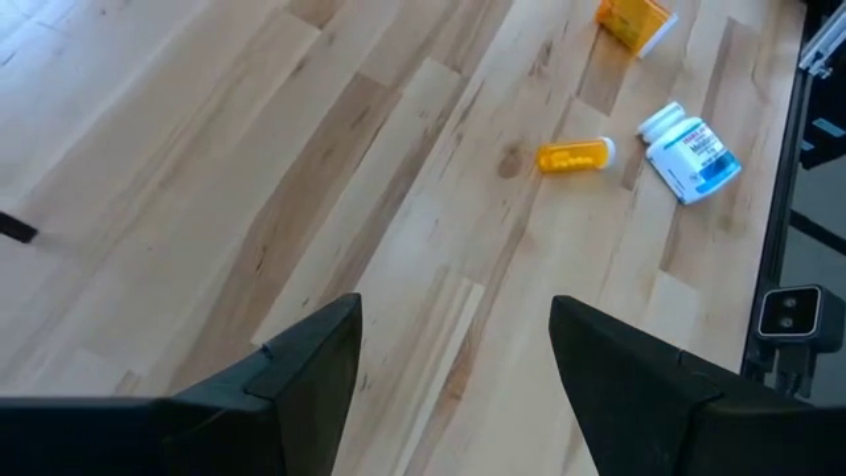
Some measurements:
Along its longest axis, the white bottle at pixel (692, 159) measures 8.3 cm.
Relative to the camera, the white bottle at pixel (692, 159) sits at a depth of 36.2 cm.
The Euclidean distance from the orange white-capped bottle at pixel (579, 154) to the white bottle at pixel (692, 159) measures 9.6 cm.
